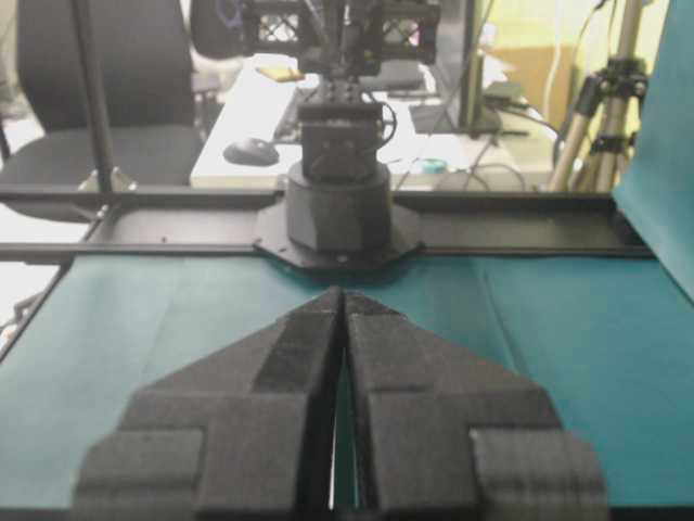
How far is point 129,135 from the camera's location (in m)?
1.55

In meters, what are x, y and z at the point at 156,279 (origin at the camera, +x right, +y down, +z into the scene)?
(-0.169, 0.008, 0.643)

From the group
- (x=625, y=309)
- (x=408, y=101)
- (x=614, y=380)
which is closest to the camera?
(x=614, y=380)

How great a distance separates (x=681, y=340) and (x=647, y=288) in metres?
0.08

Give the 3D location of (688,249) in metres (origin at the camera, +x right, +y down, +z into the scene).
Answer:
(0.295, -0.019, 0.602)

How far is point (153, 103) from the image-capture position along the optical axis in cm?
159.1

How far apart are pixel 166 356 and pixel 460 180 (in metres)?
0.65

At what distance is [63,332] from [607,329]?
434 millimetres

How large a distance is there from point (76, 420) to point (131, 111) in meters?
1.24

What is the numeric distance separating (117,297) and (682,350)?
0.46 m

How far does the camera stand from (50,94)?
61.31 inches

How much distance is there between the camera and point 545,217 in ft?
2.49

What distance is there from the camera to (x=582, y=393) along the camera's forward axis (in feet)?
1.59

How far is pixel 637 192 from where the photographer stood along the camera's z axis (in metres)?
0.71

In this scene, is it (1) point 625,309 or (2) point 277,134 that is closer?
(1) point 625,309

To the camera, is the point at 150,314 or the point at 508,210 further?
the point at 508,210

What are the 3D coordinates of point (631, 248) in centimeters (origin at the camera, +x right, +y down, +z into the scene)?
(27.8, -2.2, 67.8)

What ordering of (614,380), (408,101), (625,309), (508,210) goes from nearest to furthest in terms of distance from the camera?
1. (614,380)
2. (625,309)
3. (508,210)
4. (408,101)

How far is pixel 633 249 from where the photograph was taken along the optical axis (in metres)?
0.68

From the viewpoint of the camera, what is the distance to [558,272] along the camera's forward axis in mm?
638

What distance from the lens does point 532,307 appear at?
58.3 centimetres

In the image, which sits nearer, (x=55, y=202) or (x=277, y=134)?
(x=55, y=202)

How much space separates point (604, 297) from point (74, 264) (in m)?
0.48
